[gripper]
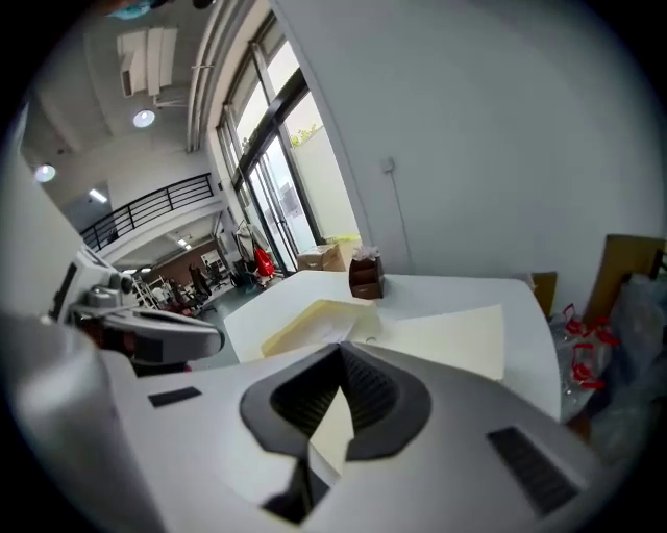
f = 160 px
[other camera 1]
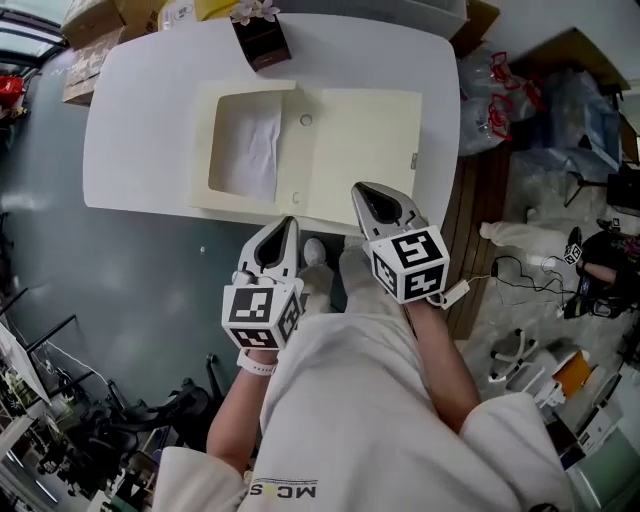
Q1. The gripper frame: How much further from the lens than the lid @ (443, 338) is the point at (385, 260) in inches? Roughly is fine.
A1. by 40 inches

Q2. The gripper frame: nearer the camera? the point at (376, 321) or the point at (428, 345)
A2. The closer one is the point at (428, 345).

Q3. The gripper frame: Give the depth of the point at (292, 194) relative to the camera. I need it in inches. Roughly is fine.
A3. Roughly 83 inches from the viewpoint.

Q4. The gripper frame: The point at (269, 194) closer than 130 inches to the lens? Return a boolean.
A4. true

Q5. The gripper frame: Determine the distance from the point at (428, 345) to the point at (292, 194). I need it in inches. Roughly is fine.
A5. It's about 92 inches.

